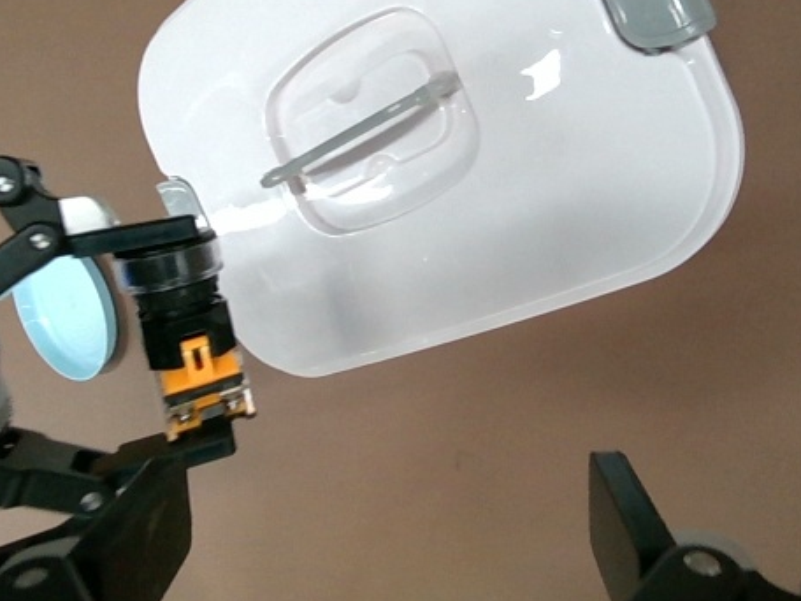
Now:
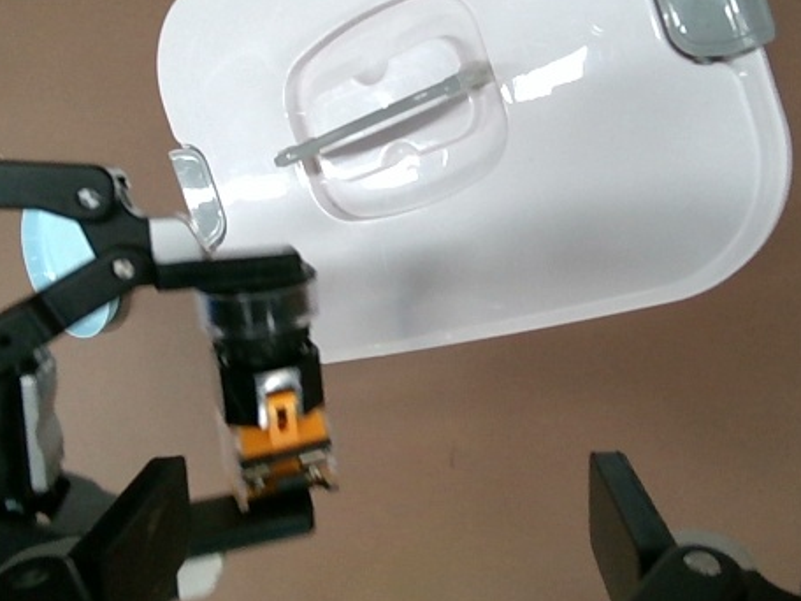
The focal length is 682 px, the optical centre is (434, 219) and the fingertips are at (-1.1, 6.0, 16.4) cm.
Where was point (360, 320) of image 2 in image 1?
[353, 330]
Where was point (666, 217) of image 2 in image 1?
[631, 204]
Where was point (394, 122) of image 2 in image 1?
[371, 135]
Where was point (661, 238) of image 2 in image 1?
[627, 224]
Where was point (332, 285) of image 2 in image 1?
[324, 298]
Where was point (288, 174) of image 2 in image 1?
[277, 197]
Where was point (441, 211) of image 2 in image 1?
[422, 217]
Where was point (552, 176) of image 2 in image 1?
[523, 174]
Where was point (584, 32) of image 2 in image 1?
[542, 35]
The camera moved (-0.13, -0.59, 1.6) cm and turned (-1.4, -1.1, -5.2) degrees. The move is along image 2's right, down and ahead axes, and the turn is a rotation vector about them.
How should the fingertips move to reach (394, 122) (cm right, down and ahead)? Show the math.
Same point in image 1: (371, 135)
Lens distortion: small
With the camera's turn undone = (371, 135) rotated by (1.4, 1.1, 5.2) degrees = (393, 113)
Shift in y = 113 − 122 = -9 px, too small to triangulate
Depth by eye ≈ 33.1 cm
Right of the camera = (x − centre x) × depth / focal length = (394 − 434) × 33.1 / 682 = -1.9 cm
Down from the camera = (y − centre y) × depth / focal length = (122 − 219) × 33.1 / 682 = -4.7 cm
Offset = (right, down, depth) − fingertips = (-1.9, -4.7, 33.1) − (-1.1, 6.0, 16.4) = (-0.8, -10.7, 16.7) cm
Between the fingers? no
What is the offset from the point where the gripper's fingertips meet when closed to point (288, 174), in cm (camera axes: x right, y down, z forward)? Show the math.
Same point in image 1: (277, 197)
Lens distortion: small
With the camera's turn undone = (277, 197) rotated by (1.4, 1.1, 5.2) degrees = (294, 167)
Shift in y = 167 − 174 = -7 px, too small to triangulate
Depth by eye ≈ 38.2 cm
Right of the camera = (x − centre x) × depth / focal length = (288 − 434) × 38.2 / 682 = -8.2 cm
Down from the camera = (y − centre y) × depth / focal length = (174 − 219) × 38.2 / 682 = -2.5 cm
Offset = (right, down, depth) − fingertips = (-8.2, -2.5, 38.2) − (-1.1, 6.0, 16.4) = (-7.1, -8.5, 21.8) cm
Between the fingers? no
